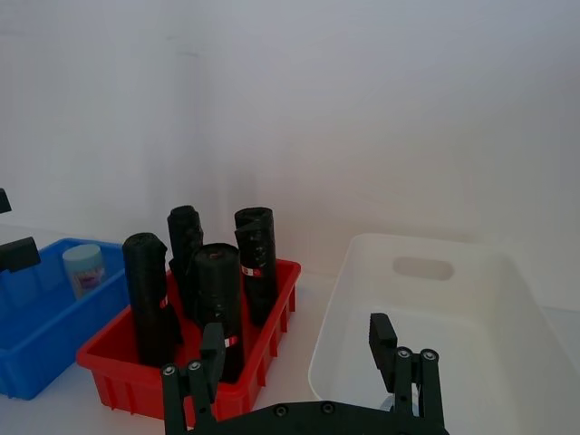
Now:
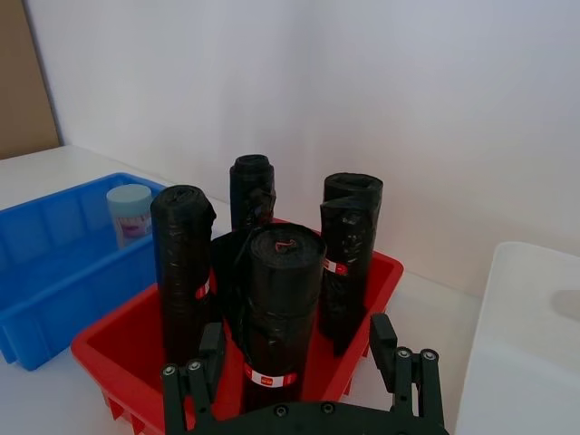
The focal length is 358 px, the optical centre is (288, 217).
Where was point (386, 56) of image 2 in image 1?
[264, 125]
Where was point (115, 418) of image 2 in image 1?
[112, 409]
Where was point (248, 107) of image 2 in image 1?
[168, 170]
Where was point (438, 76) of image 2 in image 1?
[299, 135]
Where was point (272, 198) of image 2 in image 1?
[200, 233]
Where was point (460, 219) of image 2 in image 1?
[335, 227]
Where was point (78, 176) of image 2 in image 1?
hidden
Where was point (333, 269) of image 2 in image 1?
[251, 273]
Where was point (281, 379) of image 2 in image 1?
[227, 341]
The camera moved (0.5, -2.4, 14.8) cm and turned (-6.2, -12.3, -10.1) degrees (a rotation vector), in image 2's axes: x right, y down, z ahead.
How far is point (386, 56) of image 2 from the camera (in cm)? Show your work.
In image 1: (264, 125)
Lens distortion: small
With the camera's turn undone = (264, 125) rotated by (6.2, 12.3, 10.1) degrees = (362, 85)
Parallax in y = 85 - 56 = 29 px
Pixels from centre = 85 - 217 = -132 px
Depth = (focal length * move down - pixels from centre * move ahead) / parallax = (358 * (-2.4) - (-132) * 14.8) / 29 = (-859.2 - (-1953.6)) / 29 = 1094.4 / 29 = 37.7 cm
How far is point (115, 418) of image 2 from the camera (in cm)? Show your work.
In image 1: (112, 409)
Lens distortion: small
With the camera's turn undone = (112, 409) rotated by (6.2, 12.3, 10.1) degrees = (181, 326)
Parallax in y = 326 - 418 = -92 px
Pixels from centre = 326 - 217 = 109 px
Depth = (focal length * move down - pixels from centre * move ahead) / parallax = (358 * (-2.4) - 109 * 14.8) / (-92) = (-859.2 - 1613.2) / (-92) = -2472.4 / (-92) = 26.9 cm
